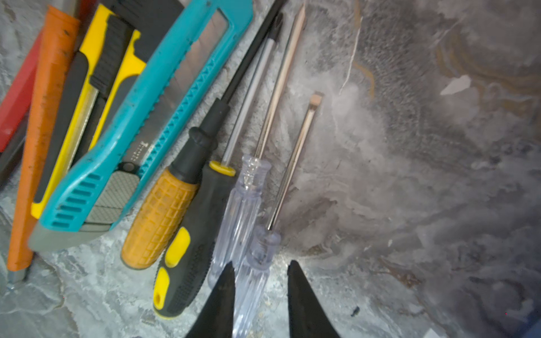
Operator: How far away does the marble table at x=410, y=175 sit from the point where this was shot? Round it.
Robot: 4 inches
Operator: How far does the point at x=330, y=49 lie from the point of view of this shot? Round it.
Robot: 4 inches
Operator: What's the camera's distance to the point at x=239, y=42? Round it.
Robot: 4 inches
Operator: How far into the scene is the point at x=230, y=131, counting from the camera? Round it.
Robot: 4 inches
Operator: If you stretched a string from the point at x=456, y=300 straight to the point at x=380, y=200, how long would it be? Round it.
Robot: 3 inches
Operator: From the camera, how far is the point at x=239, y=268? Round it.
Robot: 4 inches
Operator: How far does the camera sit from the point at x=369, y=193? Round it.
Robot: 4 inches
